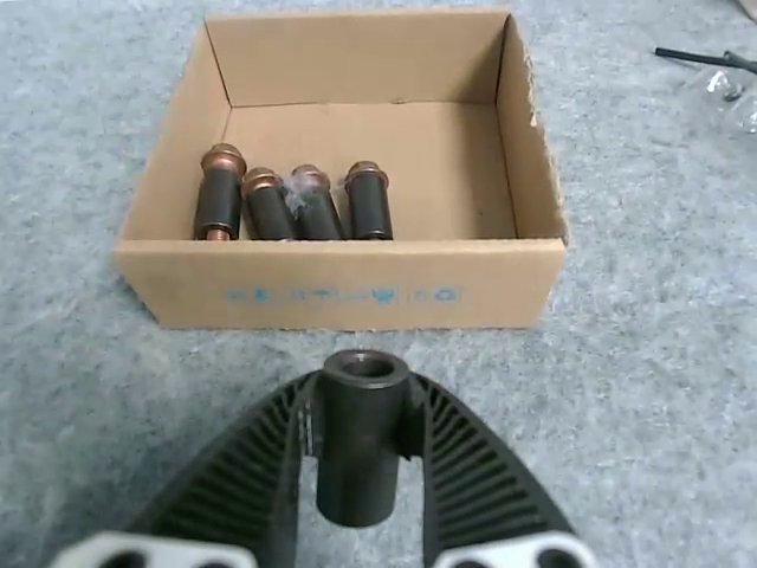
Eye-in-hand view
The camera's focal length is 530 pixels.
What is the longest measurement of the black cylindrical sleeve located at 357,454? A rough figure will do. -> It's about 40 mm long.
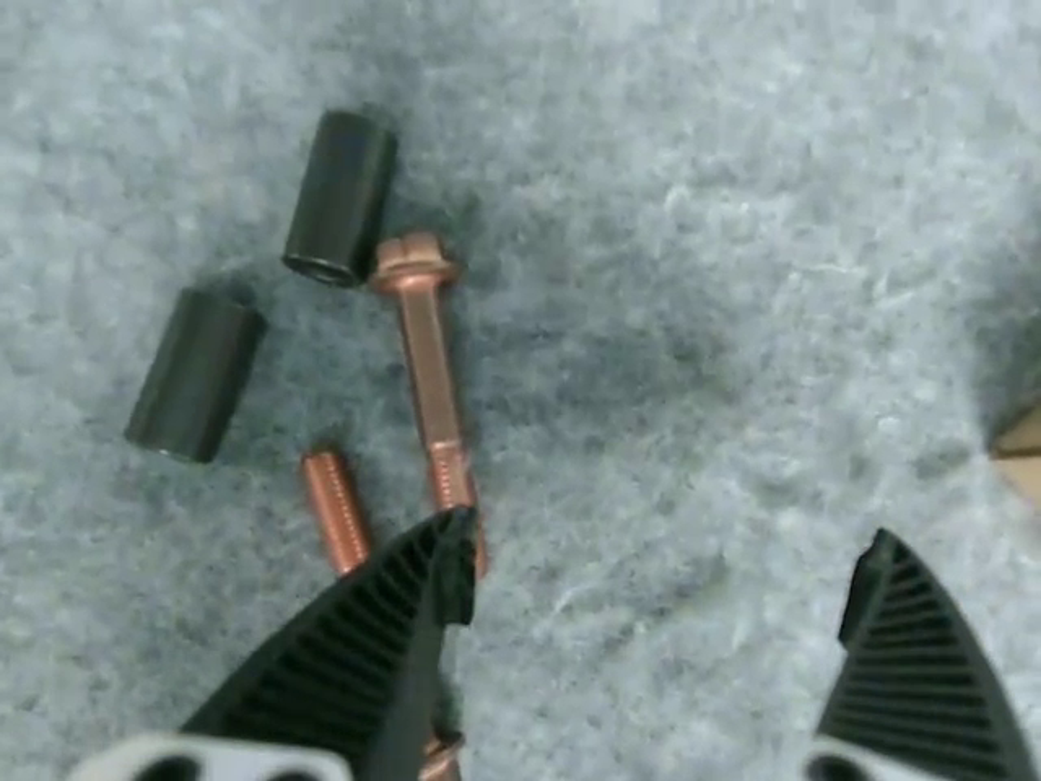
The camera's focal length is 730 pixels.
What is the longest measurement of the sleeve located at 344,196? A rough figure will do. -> It's about 37 mm long.
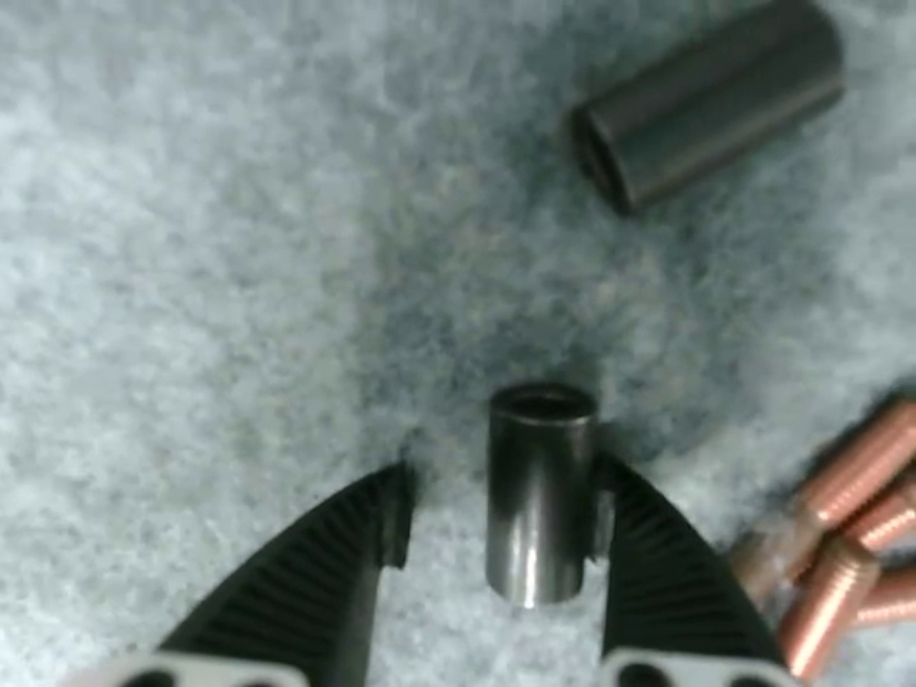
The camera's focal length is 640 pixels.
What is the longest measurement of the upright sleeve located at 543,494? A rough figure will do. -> It's about 38 mm long.
